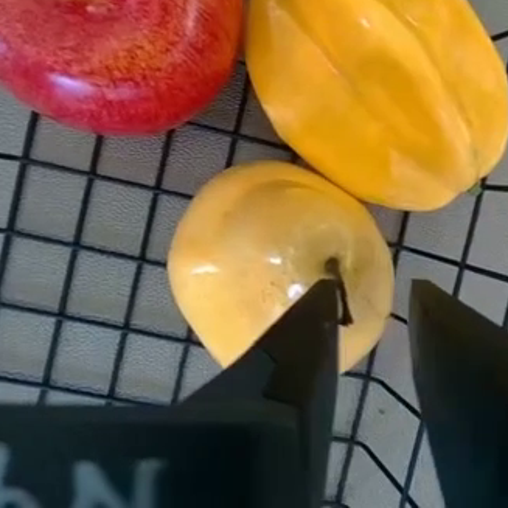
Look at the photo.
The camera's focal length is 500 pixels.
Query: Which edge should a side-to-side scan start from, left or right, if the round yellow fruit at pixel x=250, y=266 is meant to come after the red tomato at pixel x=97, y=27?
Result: left
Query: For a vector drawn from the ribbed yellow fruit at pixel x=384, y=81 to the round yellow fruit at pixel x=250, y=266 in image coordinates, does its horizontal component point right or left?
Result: left
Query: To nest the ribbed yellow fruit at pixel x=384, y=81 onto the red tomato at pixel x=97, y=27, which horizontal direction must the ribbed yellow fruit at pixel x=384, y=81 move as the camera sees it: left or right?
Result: left
